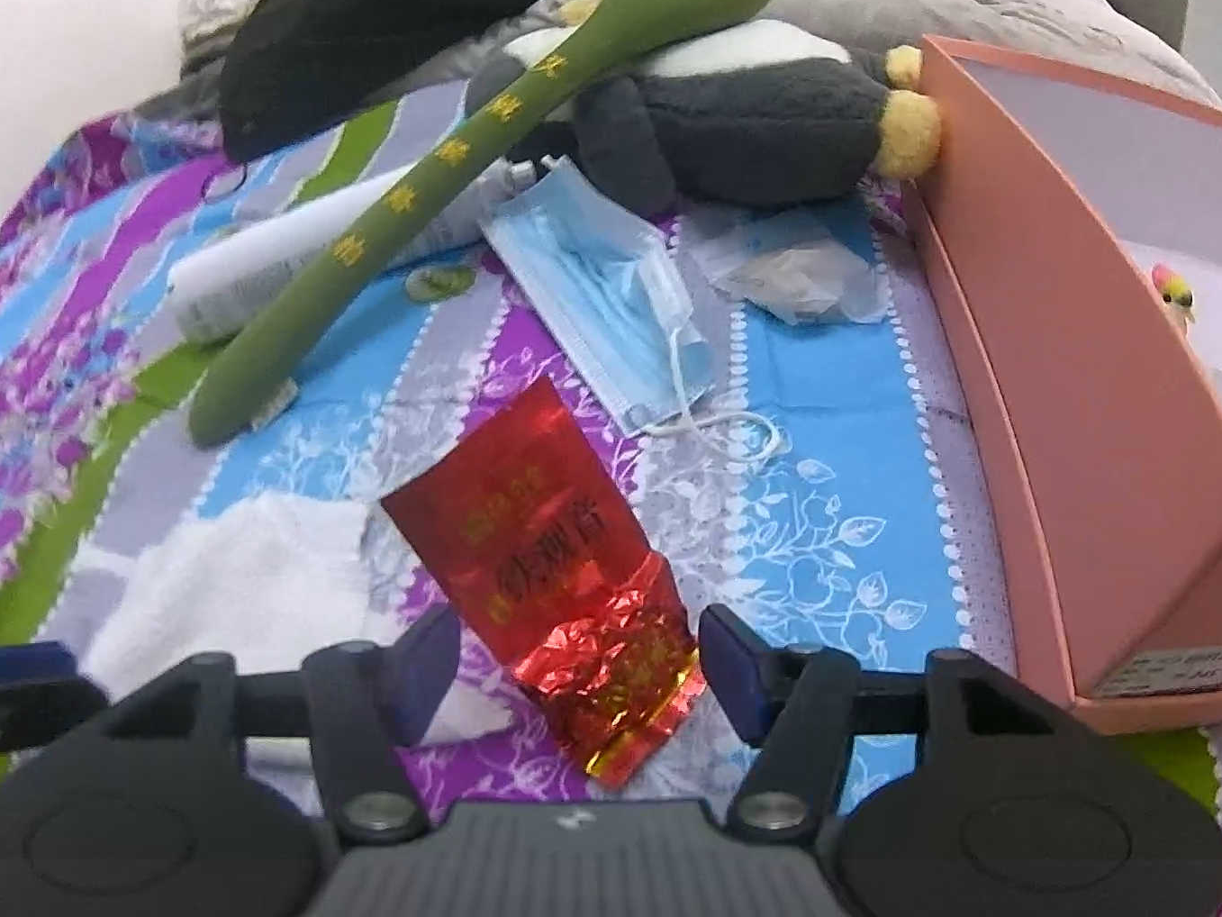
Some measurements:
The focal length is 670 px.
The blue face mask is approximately 6 cm in width.
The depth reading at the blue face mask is 34 cm.
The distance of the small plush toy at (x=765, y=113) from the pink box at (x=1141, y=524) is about 26 cm.
